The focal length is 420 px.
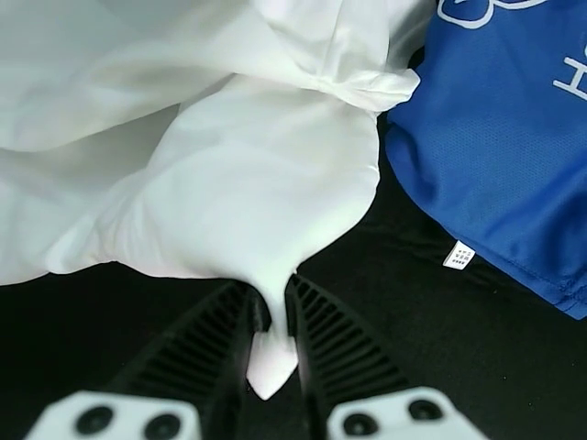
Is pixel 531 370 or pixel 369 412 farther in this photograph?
pixel 531 370

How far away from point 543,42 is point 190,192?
0.19 metres

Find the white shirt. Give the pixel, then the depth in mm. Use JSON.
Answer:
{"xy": [230, 165], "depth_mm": 155}

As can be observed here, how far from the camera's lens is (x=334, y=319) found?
0.11 meters

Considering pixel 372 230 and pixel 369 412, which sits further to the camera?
pixel 372 230

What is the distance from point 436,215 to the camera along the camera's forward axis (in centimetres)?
22.9

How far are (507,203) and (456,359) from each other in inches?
4.83

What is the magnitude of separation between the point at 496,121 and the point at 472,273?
114 millimetres

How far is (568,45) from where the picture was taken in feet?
0.67

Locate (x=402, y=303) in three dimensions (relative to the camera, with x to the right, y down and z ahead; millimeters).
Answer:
(76, 61, 281)

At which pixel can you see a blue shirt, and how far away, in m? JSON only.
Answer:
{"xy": [495, 137], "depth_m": 0.214}

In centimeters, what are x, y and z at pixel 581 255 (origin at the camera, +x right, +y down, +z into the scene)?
(16.6, 2.4, 23.7)

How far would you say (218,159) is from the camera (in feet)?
0.51

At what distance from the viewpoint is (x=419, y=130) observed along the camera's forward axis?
21.1 centimetres

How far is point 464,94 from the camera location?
0.685 feet

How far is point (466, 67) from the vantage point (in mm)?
207

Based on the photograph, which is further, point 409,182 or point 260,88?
point 409,182

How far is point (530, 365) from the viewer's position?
0.30 meters

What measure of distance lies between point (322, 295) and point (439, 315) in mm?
196
